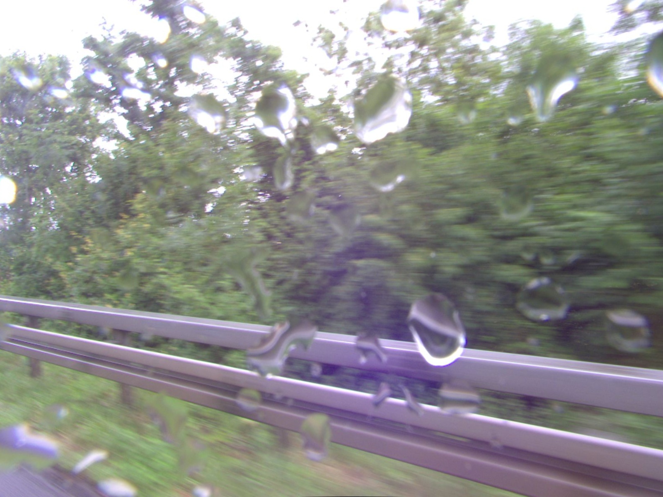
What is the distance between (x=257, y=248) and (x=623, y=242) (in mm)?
4866

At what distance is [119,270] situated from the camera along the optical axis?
756 cm

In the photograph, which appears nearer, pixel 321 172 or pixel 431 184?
pixel 431 184

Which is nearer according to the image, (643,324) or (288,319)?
(643,324)

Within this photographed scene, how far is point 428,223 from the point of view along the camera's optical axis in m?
5.06

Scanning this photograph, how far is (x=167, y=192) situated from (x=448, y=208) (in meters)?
5.50

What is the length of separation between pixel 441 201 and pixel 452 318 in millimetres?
1781

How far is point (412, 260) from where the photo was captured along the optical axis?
4.81 metres

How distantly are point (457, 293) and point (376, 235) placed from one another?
119 cm

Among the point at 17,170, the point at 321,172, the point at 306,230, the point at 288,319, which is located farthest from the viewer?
the point at 17,170

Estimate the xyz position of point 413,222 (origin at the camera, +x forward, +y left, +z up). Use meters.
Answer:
(4.47, -0.91, 0.27)

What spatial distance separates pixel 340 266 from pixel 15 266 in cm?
953

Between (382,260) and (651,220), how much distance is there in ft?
8.97

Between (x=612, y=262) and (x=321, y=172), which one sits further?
(x=321, y=172)

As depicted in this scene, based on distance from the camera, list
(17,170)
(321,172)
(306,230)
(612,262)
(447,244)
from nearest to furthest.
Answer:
(612,262) → (447,244) → (306,230) → (321,172) → (17,170)

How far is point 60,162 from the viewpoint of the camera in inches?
373

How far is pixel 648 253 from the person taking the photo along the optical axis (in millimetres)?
3193

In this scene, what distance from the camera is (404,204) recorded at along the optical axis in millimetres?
4874

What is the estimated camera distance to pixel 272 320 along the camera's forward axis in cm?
549

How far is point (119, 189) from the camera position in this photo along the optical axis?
382 inches

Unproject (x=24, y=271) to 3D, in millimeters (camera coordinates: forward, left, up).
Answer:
(10780, 7839, -574)

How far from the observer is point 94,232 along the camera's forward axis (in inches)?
310

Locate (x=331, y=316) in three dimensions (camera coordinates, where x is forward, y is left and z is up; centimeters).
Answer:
(564, -1, -91)
